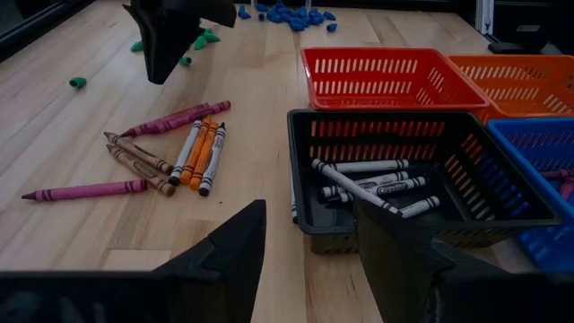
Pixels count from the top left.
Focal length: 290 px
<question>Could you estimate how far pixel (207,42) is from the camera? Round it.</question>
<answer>Around 45 cm</answer>
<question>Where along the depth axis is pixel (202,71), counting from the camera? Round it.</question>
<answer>Around 38 cm</answer>
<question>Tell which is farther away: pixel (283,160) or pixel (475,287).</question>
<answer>Pixel (283,160)</answer>
